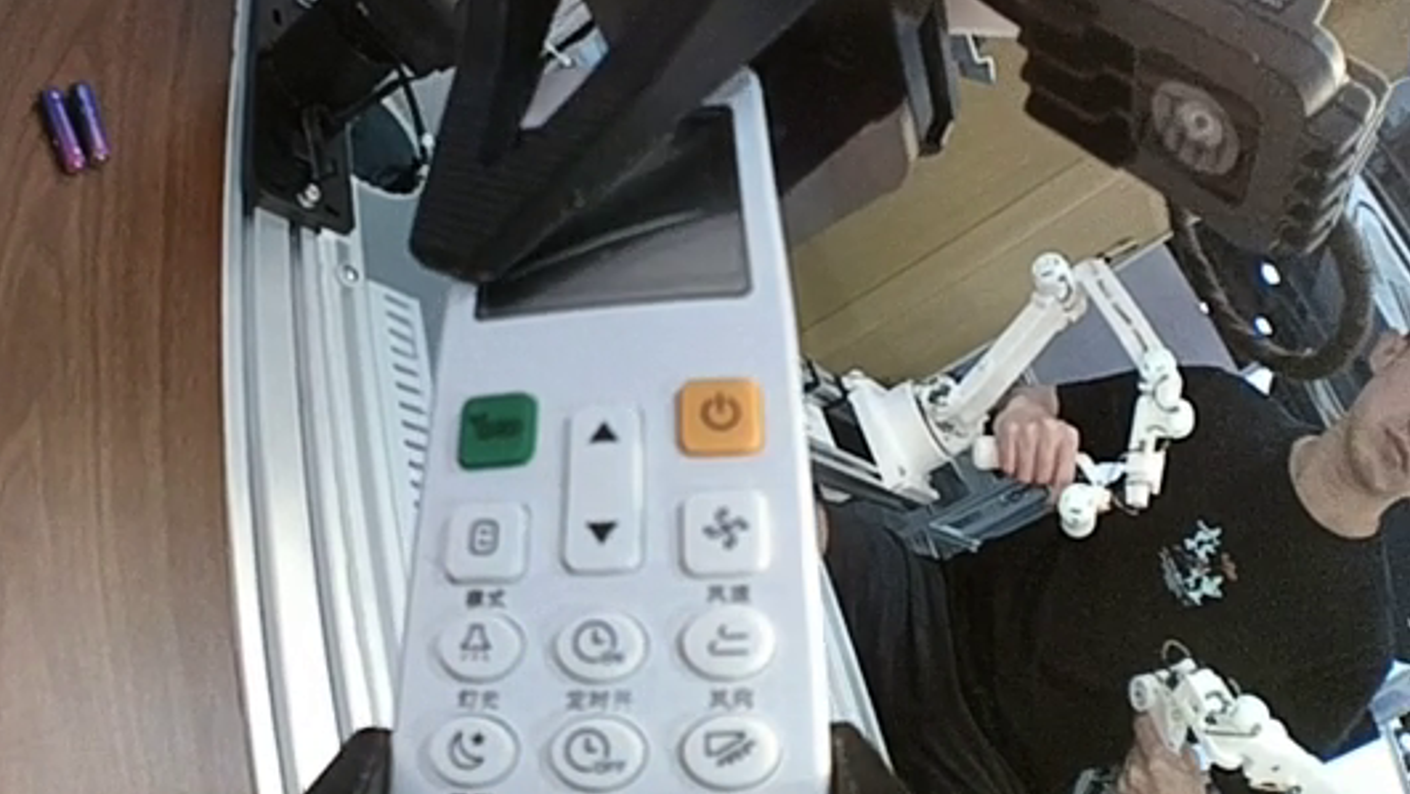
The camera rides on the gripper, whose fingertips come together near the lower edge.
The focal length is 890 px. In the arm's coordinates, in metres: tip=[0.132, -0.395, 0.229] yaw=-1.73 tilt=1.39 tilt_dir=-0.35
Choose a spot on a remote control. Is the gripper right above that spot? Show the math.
Remote control: pixel (612, 734)
Going straight down, the gripper lands at: (601, 771)
Offset right in the picture: about -0.012 m
Offset up in the picture: about -0.002 m
Picture right, in the arm's axes = (cos(yaw), sin(yaw)) = (cos(-1.73), sin(-1.73)) = (-0.159, -0.987)
Picture up, in the arm's axes = (-sin(yaw), cos(yaw)) = (0.987, -0.159)
Move = offset right * picture right + offset up * picture up = -0.012 * (-0.159, -0.987) + (-0.002) * (0.987, -0.159) = (0.000, 0.012) m
New position = tip + move = (0.132, -0.395) + (0.000, 0.012) = (0.132, -0.383) m
Distance to move = sqrt(0.000^2 + 0.012^2) = 0.012 m
Lined up (within 0.02 m)? 0.012 < 0.02, so yes
